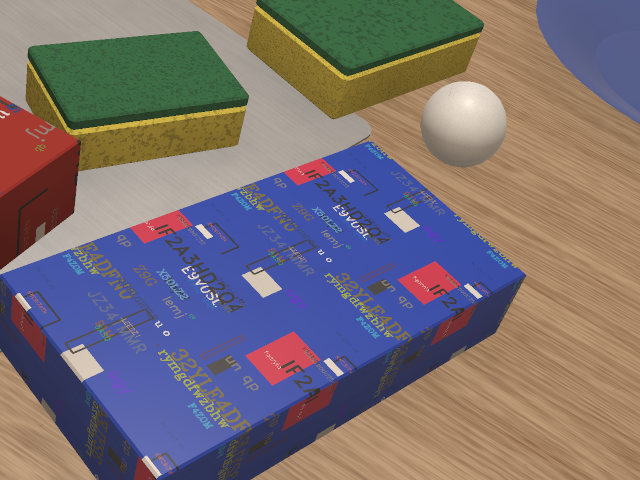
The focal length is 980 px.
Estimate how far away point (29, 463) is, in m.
0.32
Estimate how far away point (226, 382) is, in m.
0.32
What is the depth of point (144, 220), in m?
0.42
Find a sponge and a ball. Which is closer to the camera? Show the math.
Sponge: at (137, 96), depth ≈ 42.7 cm
Ball: at (463, 124), depth ≈ 47.2 cm
Compare the depths: 42.7 < 47.2
Answer: sponge
